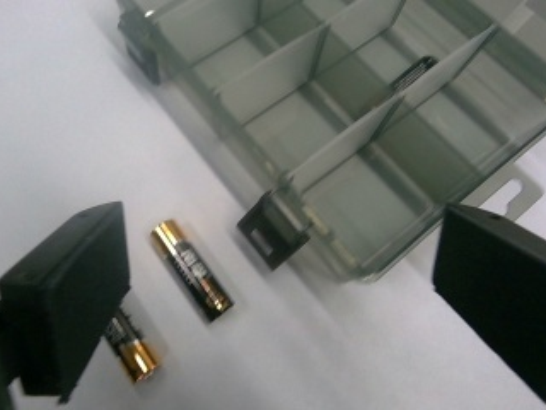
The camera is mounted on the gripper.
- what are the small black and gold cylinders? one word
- Batteries
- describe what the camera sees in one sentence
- Two black and gold batteries lie on a white surface beside a clear plastic compartment box with dark latches, with the dark gripper fingers at the left and right edges.
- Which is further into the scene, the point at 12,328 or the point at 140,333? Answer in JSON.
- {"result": "point at 140,333"}
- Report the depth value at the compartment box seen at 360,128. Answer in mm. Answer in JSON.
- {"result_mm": 162}
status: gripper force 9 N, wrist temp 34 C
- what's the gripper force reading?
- The gripper force is 9 N.
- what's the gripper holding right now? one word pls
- Nothing
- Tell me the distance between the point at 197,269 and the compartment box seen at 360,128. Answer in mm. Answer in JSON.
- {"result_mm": 96}
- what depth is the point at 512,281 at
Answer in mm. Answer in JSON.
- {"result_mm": 73}
